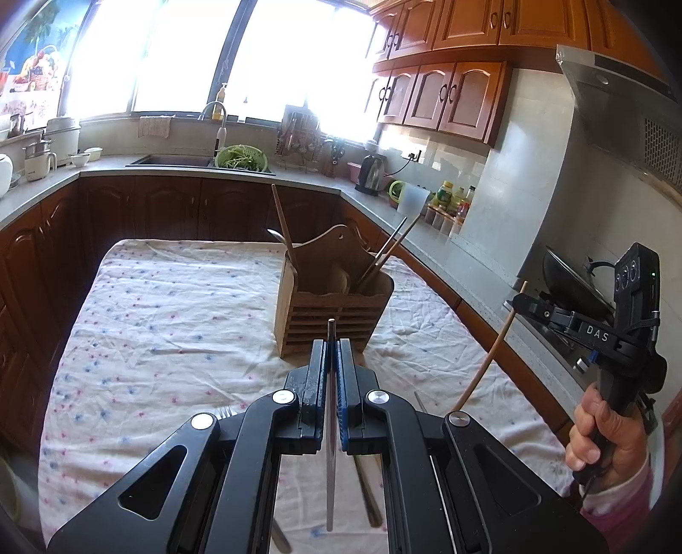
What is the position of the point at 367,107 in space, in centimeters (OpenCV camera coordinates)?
(28.6, -124.3, 159.4)

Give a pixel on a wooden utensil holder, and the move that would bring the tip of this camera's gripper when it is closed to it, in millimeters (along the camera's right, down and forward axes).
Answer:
(332,298), offset (6, -11, 206)

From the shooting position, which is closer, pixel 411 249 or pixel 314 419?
pixel 314 419

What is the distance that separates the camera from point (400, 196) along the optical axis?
1.146 m

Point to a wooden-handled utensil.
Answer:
(282, 221)

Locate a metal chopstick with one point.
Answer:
(330,426)

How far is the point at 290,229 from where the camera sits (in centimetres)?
138.3

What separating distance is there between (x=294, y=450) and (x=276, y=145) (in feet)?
5.475

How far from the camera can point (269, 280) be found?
529mm

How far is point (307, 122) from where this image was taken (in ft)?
4.676

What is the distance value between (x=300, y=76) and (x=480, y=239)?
167.0 cm

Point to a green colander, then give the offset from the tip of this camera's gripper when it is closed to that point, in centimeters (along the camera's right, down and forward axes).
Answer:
[241, 157], offset (-49.4, -72.7, 119.5)

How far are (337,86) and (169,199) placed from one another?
4.918 feet

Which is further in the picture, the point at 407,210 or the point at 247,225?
the point at 247,225

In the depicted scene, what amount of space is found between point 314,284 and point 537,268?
34.54 inches

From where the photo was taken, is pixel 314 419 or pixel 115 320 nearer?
pixel 314 419

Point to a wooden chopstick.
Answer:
(491, 356)

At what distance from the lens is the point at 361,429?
6.6cm

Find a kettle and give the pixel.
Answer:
(371,174)

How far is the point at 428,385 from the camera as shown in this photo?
38.6cm

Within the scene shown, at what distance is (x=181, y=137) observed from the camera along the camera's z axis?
1.317 m

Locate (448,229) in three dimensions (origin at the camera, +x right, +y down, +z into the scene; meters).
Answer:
(0.552, -0.231, 1.107)

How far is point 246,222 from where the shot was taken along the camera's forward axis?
4.188 ft
